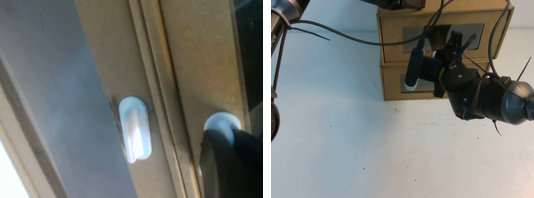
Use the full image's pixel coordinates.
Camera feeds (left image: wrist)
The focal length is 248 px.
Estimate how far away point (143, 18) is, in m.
0.105
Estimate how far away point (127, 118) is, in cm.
12.4
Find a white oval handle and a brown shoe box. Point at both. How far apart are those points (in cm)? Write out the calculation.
White oval handle: at (135, 129), depth ≈ 12.6 cm
Brown shoe box: at (113, 49), depth ≈ 11.8 cm
Offset across the image ≈ 4.0 cm
Depth offset = 12.6 − 11.8 = 0.8 cm
Total distance = √(offset across the image² + depth offset²) = √(4.0² + 0.8²) = 4.1 cm
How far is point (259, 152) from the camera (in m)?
0.092
